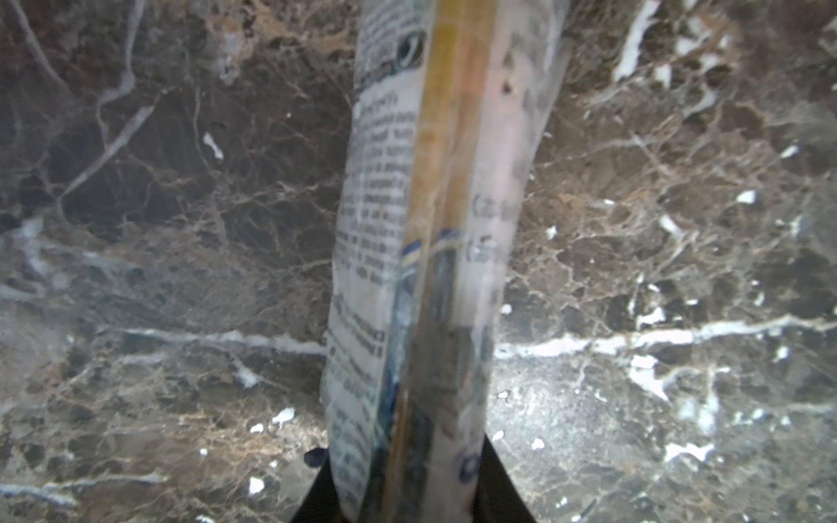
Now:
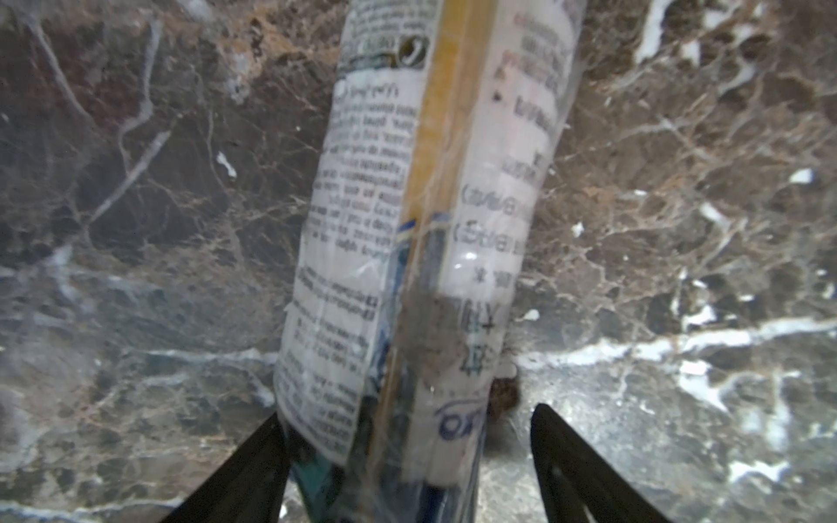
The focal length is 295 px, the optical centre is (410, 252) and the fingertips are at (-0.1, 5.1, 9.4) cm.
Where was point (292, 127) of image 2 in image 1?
[283, 114]
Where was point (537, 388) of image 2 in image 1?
[506, 376]
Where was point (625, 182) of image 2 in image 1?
[597, 192]
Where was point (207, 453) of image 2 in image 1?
[185, 431]
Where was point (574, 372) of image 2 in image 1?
[539, 363]
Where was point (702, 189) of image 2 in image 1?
[663, 202]
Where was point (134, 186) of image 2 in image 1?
[112, 161]
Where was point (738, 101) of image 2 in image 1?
[699, 125]
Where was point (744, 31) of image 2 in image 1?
[710, 60]
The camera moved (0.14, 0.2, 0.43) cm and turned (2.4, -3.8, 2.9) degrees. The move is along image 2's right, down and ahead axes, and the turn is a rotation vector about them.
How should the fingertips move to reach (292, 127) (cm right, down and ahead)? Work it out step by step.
Match in image 1: (283, 114)
Lens distortion: small
Corrected for the turn = (283, 114) rotated by (-2.4, 3.8, -2.9) degrees = (301, 138)
Parallax in y = 138 - 127 = 11 px
Pixels from centre = 138 - 252 = -114 px
Depth = (focal length × move down - pixels from centre × move ahead) / parallax = (295 × 0.2 - (-114) × 0.43) / 11 = (59 - (-49.02)) / 11 = 108.02 / 11 = 9.8 cm
Right of the camera ≈ -3.9 cm
Down from the camera ≈ -3.9 cm
Offset = (right, down, depth) - fingertips = (-3.9, -3.9, 9.8) - (-0.1, 5.1, 9.4) = (-3.8, -9.0, 0.4) cm
Between the fingers? no
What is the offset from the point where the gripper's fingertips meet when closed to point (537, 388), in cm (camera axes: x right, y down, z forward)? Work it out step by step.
Match in image 1: (506, 376)
Lens distortion: small
Corrected for the turn = (506, 376) rotated by (-2.4, 3.8, -2.9) degrees = (537, 388)
Parallax in x = 537 - 537 = 0 px, too small to triangulate
Depth ≈ 10.4 cm
Right of the camera ≈ 4.5 cm
Down from the camera ≈ 4.5 cm
Offset = (right, down, depth) - fingertips = (4.5, 4.5, 10.4) - (-0.1, 5.1, 9.4) = (4.6, -0.6, 1.0) cm
Between the fingers? maybe
